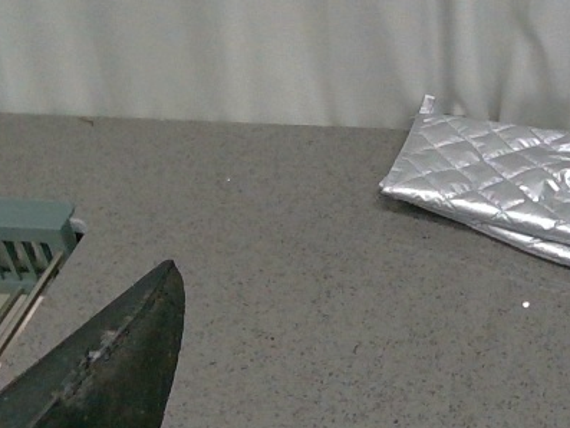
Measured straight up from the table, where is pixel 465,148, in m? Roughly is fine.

0.04 metres

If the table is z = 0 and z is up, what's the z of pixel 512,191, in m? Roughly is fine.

0.04 metres

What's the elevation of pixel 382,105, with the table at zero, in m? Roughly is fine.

0.03 metres

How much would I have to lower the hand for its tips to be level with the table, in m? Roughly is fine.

0.26 metres

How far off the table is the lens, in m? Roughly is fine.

0.33 metres

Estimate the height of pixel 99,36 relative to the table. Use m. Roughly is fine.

0.10 metres

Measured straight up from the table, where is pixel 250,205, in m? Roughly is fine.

0.00 metres

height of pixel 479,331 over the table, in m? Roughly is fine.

0.00 metres

